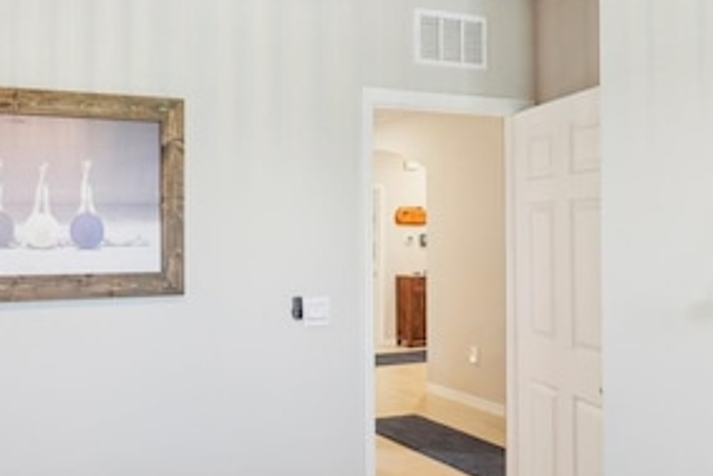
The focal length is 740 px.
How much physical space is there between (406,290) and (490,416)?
3.42m

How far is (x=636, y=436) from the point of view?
7.58 ft

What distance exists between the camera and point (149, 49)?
8.62 ft

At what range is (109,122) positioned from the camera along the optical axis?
8.27ft

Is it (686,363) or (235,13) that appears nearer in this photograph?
(686,363)

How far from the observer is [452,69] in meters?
3.33

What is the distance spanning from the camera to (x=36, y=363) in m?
2.41

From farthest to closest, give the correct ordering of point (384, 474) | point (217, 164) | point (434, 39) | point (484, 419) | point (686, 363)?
point (484, 419) → point (384, 474) → point (434, 39) → point (217, 164) → point (686, 363)

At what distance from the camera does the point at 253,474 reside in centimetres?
283

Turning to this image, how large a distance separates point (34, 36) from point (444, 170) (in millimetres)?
4320

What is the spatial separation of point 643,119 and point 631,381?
2.45 feet

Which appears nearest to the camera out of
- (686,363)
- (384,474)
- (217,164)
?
(686,363)

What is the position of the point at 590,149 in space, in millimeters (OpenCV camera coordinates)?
(863, -342, 3049)

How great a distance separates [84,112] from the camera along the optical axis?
2.46 metres

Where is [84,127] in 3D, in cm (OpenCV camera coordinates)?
(-96, -39, 247)

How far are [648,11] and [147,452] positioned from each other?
2.13 m

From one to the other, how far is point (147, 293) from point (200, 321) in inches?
9.4

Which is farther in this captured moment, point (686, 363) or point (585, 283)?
point (585, 283)

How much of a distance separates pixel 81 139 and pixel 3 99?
293 millimetres

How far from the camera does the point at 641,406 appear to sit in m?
2.29

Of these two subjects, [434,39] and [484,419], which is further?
[484,419]

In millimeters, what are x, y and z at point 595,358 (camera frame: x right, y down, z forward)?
(875, 455, 3055)

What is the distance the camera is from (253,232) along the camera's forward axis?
2849mm
